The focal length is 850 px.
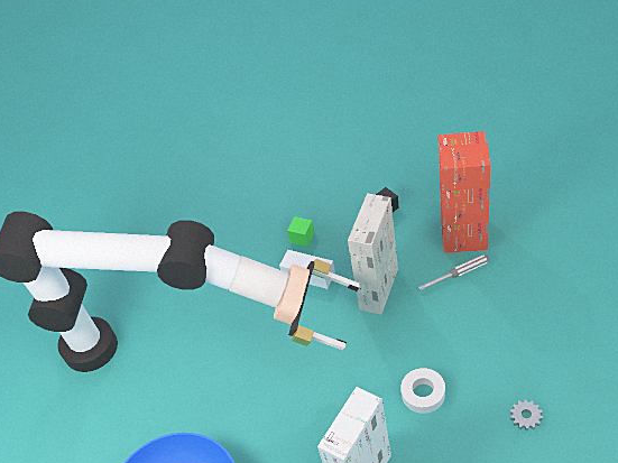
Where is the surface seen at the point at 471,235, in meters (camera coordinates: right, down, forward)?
(0.264, 0.007, 1.370)

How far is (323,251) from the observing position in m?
1.447

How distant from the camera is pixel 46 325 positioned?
4.168 ft

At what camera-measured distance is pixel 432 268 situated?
139.1 centimetres

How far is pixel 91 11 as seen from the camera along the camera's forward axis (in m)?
1.989

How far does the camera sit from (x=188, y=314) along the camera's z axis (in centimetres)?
140.4

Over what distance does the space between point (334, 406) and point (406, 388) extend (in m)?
0.111

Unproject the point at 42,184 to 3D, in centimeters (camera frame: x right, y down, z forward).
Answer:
(-50.6, -8.8, 165.0)

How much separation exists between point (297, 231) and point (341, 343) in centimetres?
30.0

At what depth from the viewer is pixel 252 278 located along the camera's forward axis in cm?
118.3

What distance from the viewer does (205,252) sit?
1178 mm

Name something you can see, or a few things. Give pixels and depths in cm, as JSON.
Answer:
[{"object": "box", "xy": [374, 252], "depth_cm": 123.0}, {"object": "gear", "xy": [529, 409], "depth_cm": 119.7}]

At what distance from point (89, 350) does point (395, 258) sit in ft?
1.656

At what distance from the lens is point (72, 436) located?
128.9 cm
